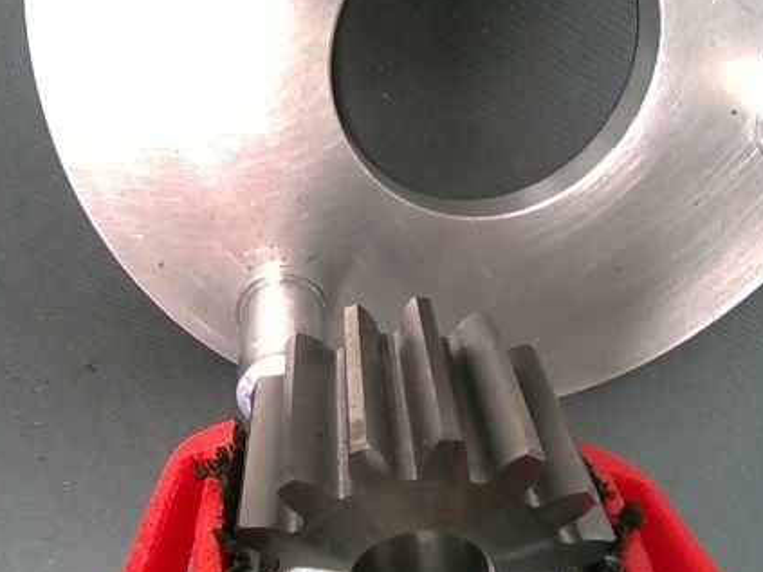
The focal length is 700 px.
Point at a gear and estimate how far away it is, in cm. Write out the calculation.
Location: (421, 516)
Opposite edges: (238, 515), (585, 470)
Apparent size = √((585 − 238)² + (515 − 470)²) = 350 px
Physical size ≈ 3.6 cm
Distance from the camera = focal length × physical size ÷ apparent size = 700 × 3.6 ÷ 350 = 7.2 cm
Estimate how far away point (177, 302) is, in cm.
12.2
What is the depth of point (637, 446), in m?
0.159
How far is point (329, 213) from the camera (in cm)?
11.6
